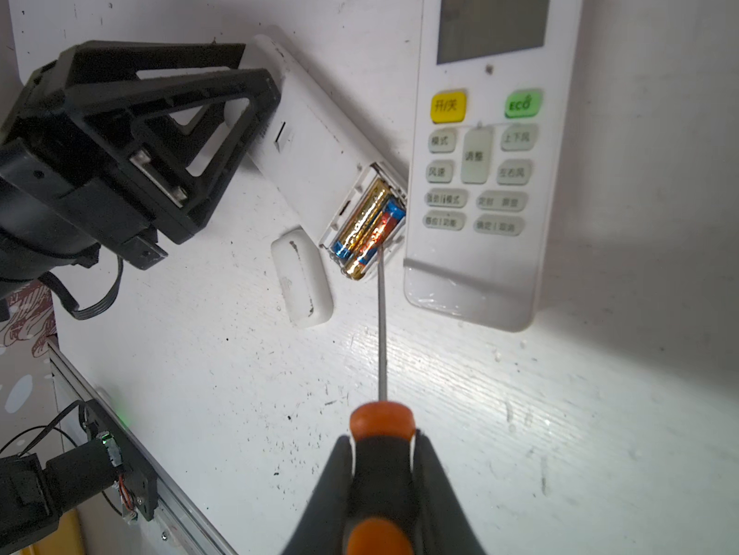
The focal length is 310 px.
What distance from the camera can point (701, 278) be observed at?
0.301 ft

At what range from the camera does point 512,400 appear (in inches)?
5.20

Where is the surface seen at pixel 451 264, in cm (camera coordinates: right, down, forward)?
(3.3, -0.5, 12.2)

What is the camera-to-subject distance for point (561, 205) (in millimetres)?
111

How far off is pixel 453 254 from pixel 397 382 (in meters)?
0.078

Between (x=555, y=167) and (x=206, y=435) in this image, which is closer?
(x=555, y=167)

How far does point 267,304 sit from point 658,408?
206 mm

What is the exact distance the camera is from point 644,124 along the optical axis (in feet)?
0.307

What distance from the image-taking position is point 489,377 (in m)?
0.137

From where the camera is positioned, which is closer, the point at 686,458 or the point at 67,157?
the point at 686,458

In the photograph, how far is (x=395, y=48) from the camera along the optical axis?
0.136m

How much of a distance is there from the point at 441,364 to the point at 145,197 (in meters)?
0.149

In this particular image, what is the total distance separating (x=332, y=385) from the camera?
0.639 ft

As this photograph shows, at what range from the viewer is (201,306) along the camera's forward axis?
0.271 meters

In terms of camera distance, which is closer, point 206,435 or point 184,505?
point 206,435

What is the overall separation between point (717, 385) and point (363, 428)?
11.3 centimetres

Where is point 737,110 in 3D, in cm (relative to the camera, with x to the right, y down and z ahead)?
(10.4, -4.4, 8.2)

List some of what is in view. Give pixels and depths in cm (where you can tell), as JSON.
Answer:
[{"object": "batteries", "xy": [369, 225], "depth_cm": 14.5}, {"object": "screwdriver", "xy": [381, 337]}, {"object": "little lid", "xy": [301, 279], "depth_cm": 18.1}, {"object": "open remote control", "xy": [311, 149], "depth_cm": 15.2}]
